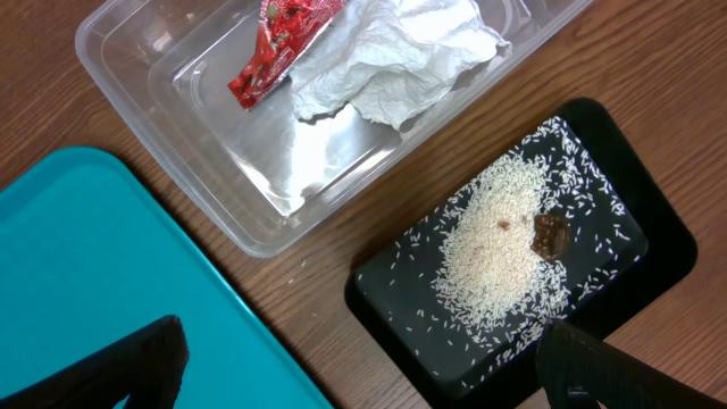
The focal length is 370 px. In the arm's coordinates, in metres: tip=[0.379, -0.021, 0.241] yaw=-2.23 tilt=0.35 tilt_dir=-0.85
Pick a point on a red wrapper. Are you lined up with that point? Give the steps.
Red wrapper: at (293, 18)
Going straight down, the gripper lands at: (342, 217)
Gap right in the image ≈ -0.040 m
Gap up in the image ≈ 0.160 m
Image right, in the arm's axes = (cos(yaw), sin(yaw)) = (cos(-2.23), sin(-2.23)) = (-0.612, -0.790)
Image up, in the arm's axes = (-sin(yaw), cos(yaw)) = (0.790, -0.612)
Move = gap right × image right + gap up × image up = -0.040 × (-0.612, -0.790) + 0.160 × (0.790, -0.612) = (0.151, -0.066) m
Target = tip + move = (0.379, -0.021) + (0.151, -0.066) = (0.530, -0.087) m
Distance to move = √(0.151² + (-0.066)²) = 0.165 m
Lined up (within 0.02 m)? 0.165 ≥ 0.02, so no
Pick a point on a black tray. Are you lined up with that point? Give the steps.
Black tray: at (662, 244)
Going straight down, the gripper lands at: (342, 217)
Gap right in the image ≈ 0.301 m
Gap up in the image ≈ -0.025 m
Image right, in the arm's axes = (cos(yaw), sin(yaw)) = (cos(-2.23), sin(-2.23)) = (-0.612, -0.790)
Image up, in the arm's axes = (-sin(yaw), cos(yaw)) = (0.790, -0.612)
Move = gap right × image right + gap up × image up = 0.301 × (-0.612, -0.790) + (-0.025) × (0.790, -0.612) = (-0.204, -0.222) m
Target = tip + move = (0.379, -0.021) + (-0.204, -0.222) = (0.175, -0.243) m
Distance to move = √((-0.204)² + (-0.222)²) = 0.301 m
Lined up (within 0.02 m)? 0.301 ≥ 0.02, so no
